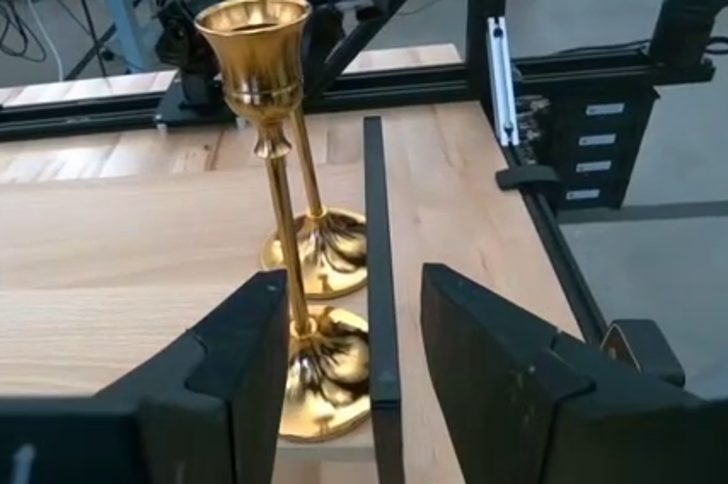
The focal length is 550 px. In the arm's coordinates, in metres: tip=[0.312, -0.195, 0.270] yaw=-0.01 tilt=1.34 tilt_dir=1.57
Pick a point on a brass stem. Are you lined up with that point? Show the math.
Brass stem: pixel (316, 208)
Going straight down, the gripper lands: below the image
Gap right in the image ~ -0.011 m
Gap up in the image ~ 0.146 m
Image right, in the arm's axes = (cos(yaw), sin(yaw)) = (cos(-0.01), sin(-0.01)) = (1.000, -0.010)
Image up, in the arm's axes = (-sin(yaw), cos(yaw)) = (0.010, 1.000)
Move = gap right * image right + gap up * image up = -0.011 * (1.000, -0.010) + 0.146 * (0.010, 1.000) = (-0.010, 0.146) m
Target = tip + move = (0.312, -0.195) + (-0.010, 0.146) = (0.302, -0.049) m
Distance to move = sqrt((-0.010)**2 + 0.146**2) = 0.146 m
Lined up (within 0.02 m)? 0.146 >= 0.02, so no
